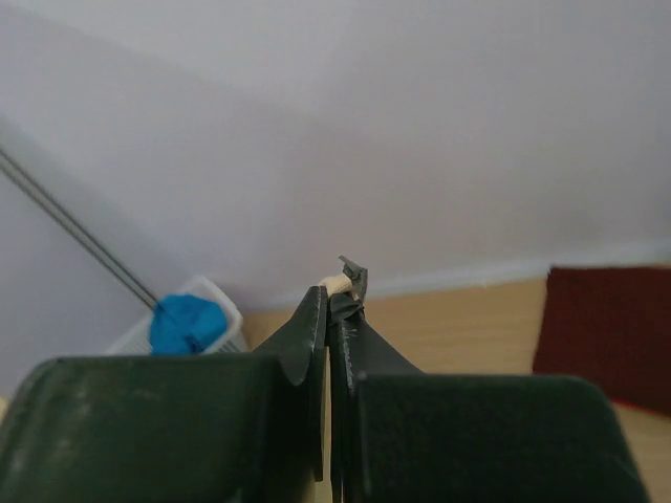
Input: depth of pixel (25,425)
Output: approximately 3.1 cm
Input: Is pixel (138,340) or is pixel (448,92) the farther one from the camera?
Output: pixel (138,340)
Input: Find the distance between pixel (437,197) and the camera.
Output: approximately 68.2 cm
